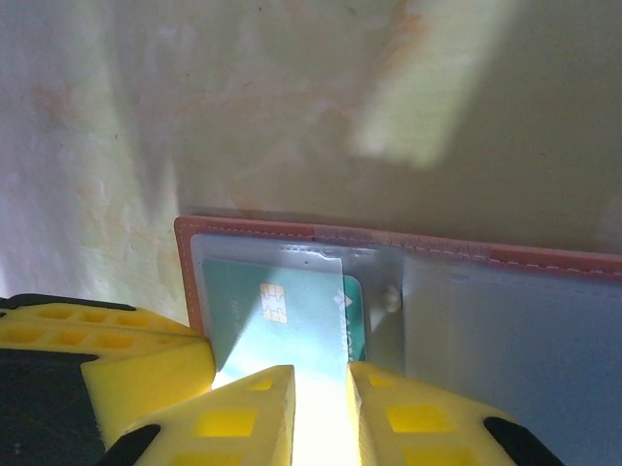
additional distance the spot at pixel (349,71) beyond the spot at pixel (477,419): 2 cm
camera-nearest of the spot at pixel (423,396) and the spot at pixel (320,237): the spot at pixel (423,396)
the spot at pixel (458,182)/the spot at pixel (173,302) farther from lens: the spot at pixel (173,302)
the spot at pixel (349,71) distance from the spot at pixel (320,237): 4 cm
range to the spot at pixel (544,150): 7 cm
